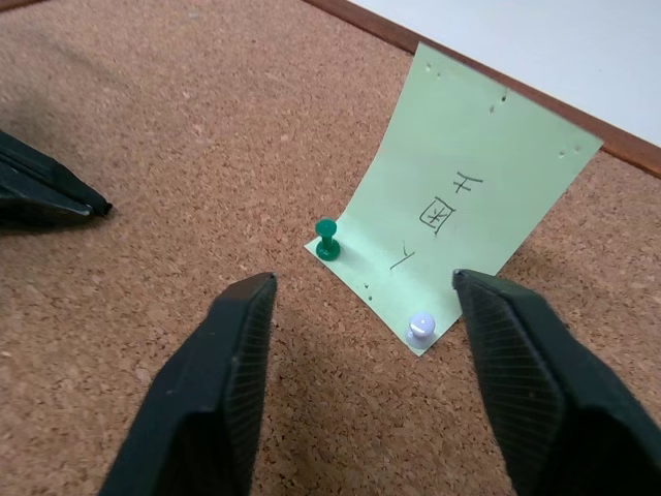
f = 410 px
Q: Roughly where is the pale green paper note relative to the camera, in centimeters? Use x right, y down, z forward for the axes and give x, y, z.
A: (3.6, -3.4, 11.0)
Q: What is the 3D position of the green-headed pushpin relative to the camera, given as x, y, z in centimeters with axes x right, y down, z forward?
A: (0.0, -0.6, 12.5)
